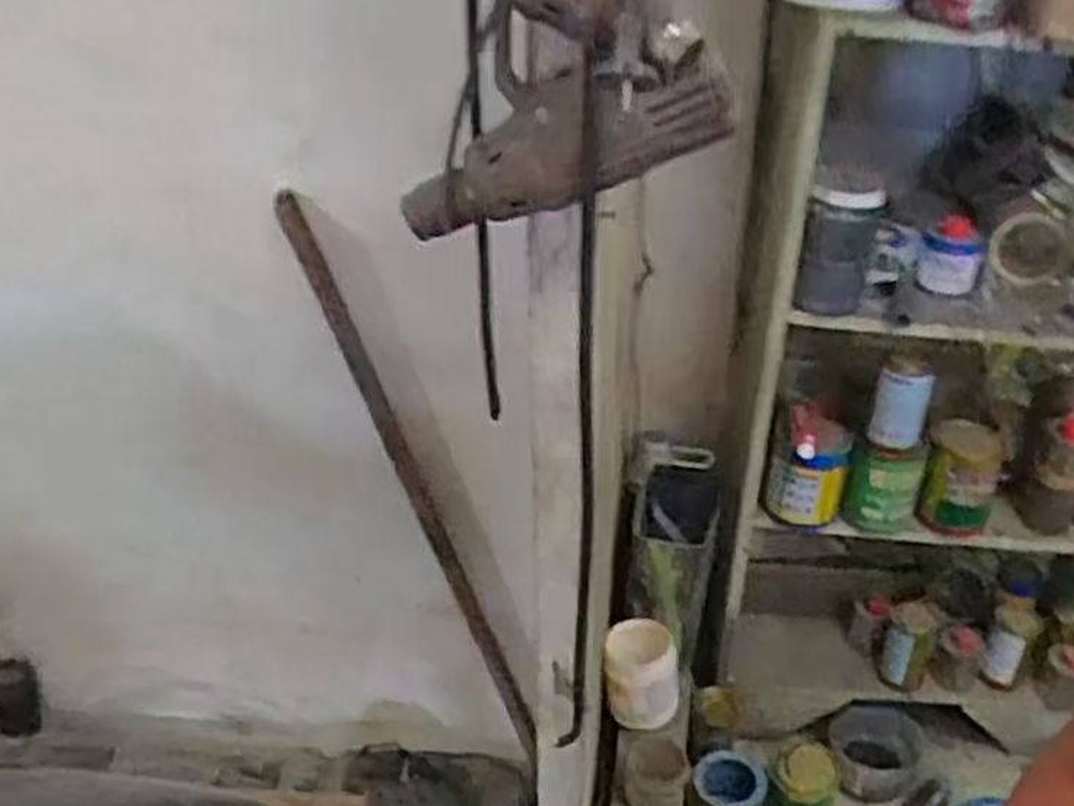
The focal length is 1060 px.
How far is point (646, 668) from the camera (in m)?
1.452
